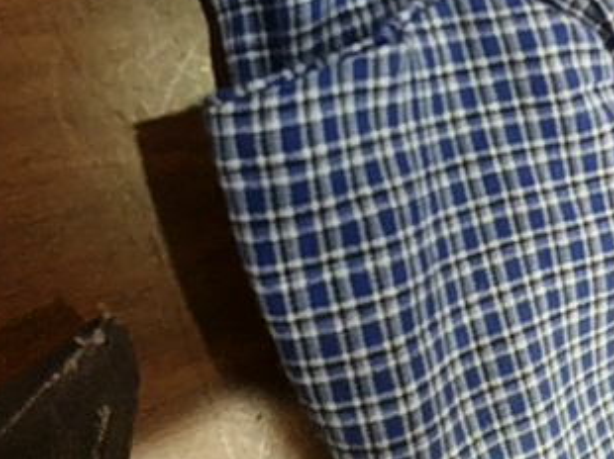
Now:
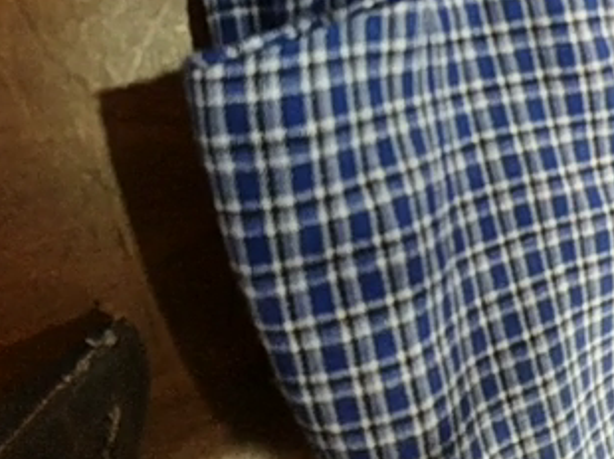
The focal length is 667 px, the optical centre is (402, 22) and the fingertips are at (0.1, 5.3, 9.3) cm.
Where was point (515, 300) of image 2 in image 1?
[495, 301]
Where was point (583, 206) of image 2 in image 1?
[558, 219]
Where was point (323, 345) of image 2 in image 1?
[320, 333]
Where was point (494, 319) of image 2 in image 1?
[476, 318]
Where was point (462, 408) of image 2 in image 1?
[445, 394]
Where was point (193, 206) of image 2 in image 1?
[218, 219]
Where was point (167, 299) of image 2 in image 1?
[194, 298]
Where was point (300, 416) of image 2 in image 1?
[301, 395]
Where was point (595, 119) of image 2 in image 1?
[568, 142]
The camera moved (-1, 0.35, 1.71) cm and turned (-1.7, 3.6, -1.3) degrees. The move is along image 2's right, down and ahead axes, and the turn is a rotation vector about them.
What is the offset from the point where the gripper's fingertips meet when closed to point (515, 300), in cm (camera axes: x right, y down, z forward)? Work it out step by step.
Same point in image 1: (495, 301)
Lens distortion: noticeable, but triangulation still works here
Corrected for the turn = (495, 301) rotated by (1.7, -3.6, 1.3) degrees = (446, 278)
Shift in x = 446 - 515 = -69 px
Pixels from centre = 446 - 402 = 44 px
Depth = (focal length · move right - pixels from centre · move ahead) / shift = (667 · (-1) - 44 · 1.71) / (-69) = (-667 - 75.24) / (-69) = -742.24 / (-69) = 10.8 cm
Right of the camera ≈ 2.0 cm
Down from the camera ≈ 4.8 cm
Offset = (right, down, depth) - fingertips = (2.0, 4.8, 10.8) - (0.1, 5.3, 9.3) = (1.9, -0.5, 1.5) cm
Between the fingers? no
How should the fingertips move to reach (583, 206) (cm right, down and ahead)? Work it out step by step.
Same point in image 1: (558, 219)
Lens distortion: noticeable, but triangulation still works here
Corrected for the turn = (558, 219) rotated by (1.7, -3.6, 1.3) degrees = (509, 198)
Shift in x = 509 - 583 = -74 px
Pixels from centre = 509 - 402 = 107 px
Depth = (focal length · move right - pixels from centre · move ahead) / shift = (667 · (-1) - 107 · 1.71) / (-74) = (-667 - 182.97) / (-74) = -849.97 / (-74) = 11.5 cm
Right of the camera ≈ 3.3 cm
Down from the camera ≈ 3.3 cm
Offset = (right, down, depth) - fingertips = (3.3, 3.3, 11.5) - (0.1, 5.3, 9.3) = (3.2, -2.0, 2.2) cm
Between the fingers? no
